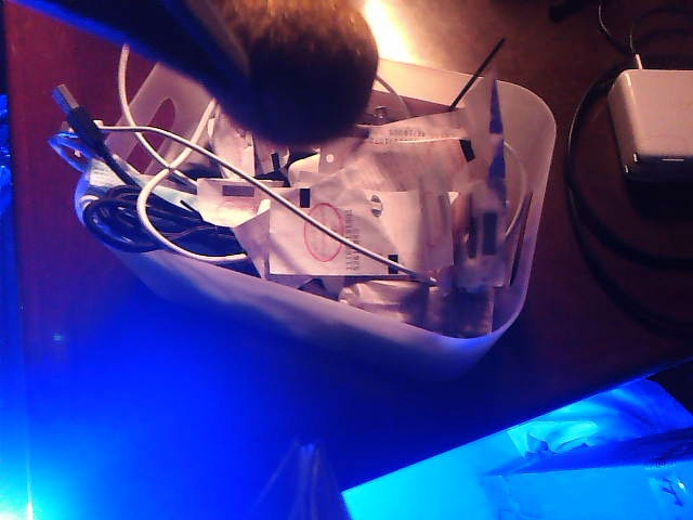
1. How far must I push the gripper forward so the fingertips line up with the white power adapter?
Approx. 282 mm
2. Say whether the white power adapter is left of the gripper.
No
